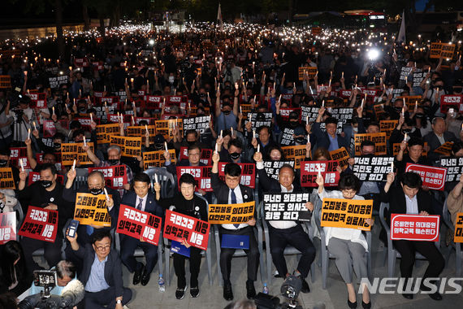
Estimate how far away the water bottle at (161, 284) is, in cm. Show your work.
Edge pixels: (160, 274), (162, 292)
True span ≈ 24.5 cm
Span in the image = √((162 - 160)² + (292 - 274)²) = 18 px
Focal length ≈ 490 px
Depth = focal length · true span / span in the image = 490 · 24.5 / 18 = 666.9 cm
